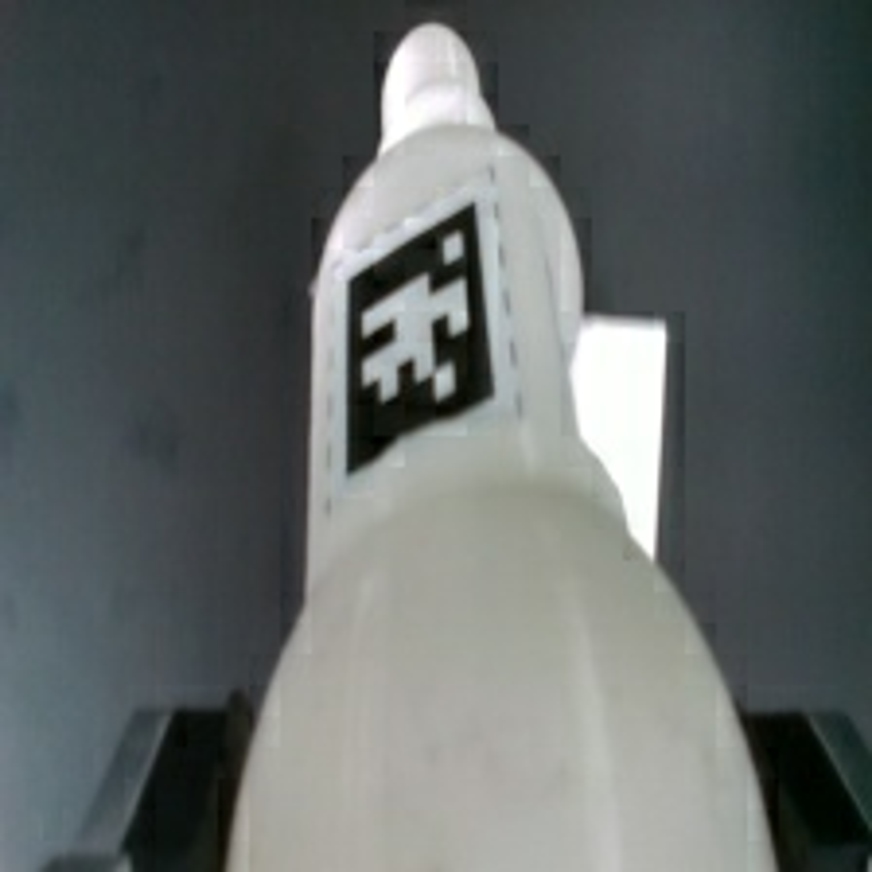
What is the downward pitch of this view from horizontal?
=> 81 deg
